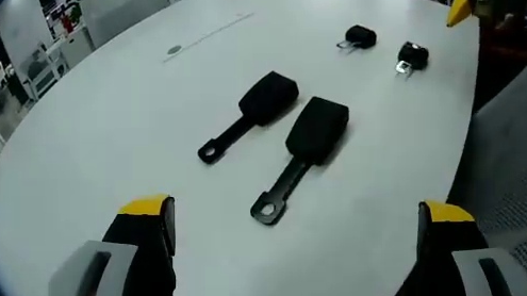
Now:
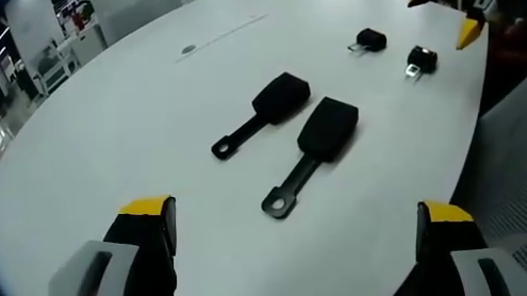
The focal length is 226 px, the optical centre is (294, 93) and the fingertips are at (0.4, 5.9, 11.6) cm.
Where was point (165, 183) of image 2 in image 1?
[154, 187]
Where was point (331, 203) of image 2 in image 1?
[322, 208]
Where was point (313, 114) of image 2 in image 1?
[301, 114]
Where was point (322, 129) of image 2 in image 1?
[310, 130]
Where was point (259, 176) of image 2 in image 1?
[247, 180]
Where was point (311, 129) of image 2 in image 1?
[299, 130]
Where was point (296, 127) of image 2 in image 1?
[284, 128]
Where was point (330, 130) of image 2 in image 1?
[319, 130]
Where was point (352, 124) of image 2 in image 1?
[343, 124]
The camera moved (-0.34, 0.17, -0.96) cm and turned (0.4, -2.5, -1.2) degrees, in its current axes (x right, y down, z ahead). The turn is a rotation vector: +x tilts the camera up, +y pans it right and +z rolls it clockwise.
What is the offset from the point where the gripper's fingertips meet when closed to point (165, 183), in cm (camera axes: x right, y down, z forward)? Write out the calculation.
Match in image 1: (154, 187)
Lens distortion: too large to triangulate
Depth by eye ≈ 23.4 cm
Right of the camera ≈ -16.3 cm
Down from the camera ≈ 11.3 cm
From the fingertips = (right, down, depth) - fingertips = (-16.3, 11.3, 23.4) - (0.4, 5.9, 11.6) = (-16.7, 5.4, 11.8) cm
Would the fingertips close on that exact spot? no
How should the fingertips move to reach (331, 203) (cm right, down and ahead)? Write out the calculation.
Match in image 1: (322, 208)
Lens distortion: too large to triangulate
Depth by eye ≈ 20.4 cm
Right of the camera ≈ 3.7 cm
Down from the camera ≈ 11.0 cm
From the fingertips = (right, down, depth) - fingertips = (3.7, 11.0, 20.4) - (0.4, 5.9, 11.6) = (3.3, 5.1, 8.8) cm
Would the fingertips close on that exact spot? no
